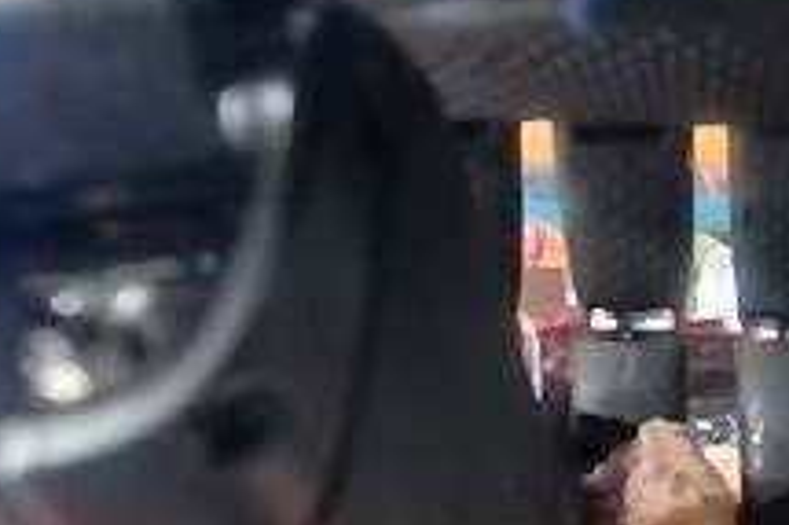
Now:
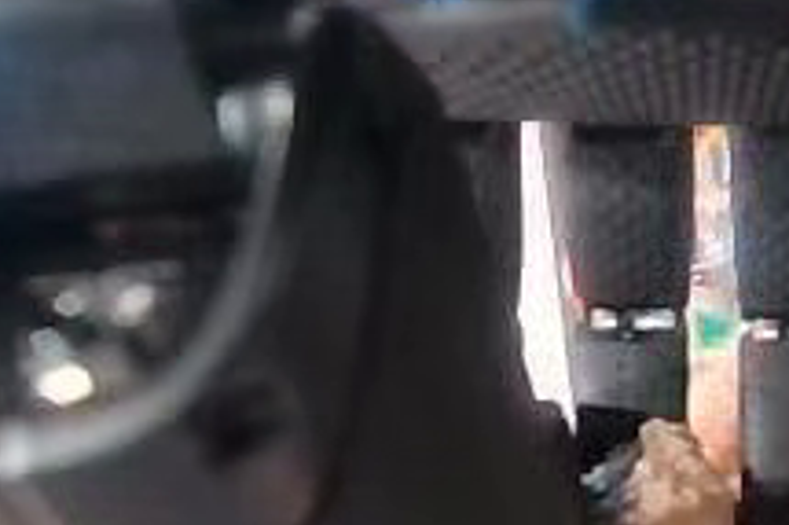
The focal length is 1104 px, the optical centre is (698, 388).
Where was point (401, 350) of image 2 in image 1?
on the gripper
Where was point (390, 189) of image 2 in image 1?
on the gripper
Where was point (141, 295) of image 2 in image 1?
moved
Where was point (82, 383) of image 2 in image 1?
moved
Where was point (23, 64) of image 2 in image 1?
on the gripper
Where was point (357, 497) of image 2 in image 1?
on the gripper
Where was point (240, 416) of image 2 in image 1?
on the gripper
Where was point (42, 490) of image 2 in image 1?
on the gripper
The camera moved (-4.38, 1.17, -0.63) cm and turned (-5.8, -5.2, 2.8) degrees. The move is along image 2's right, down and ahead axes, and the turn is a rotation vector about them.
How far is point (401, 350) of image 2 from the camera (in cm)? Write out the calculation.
Match in image 1: it moves with the camera, so can't triangulate
Estimated depth: about 6.6 cm
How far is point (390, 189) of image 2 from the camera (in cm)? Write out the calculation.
Match in image 1: it moves with the camera, so can't triangulate
Estimated depth: about 6.3 cm
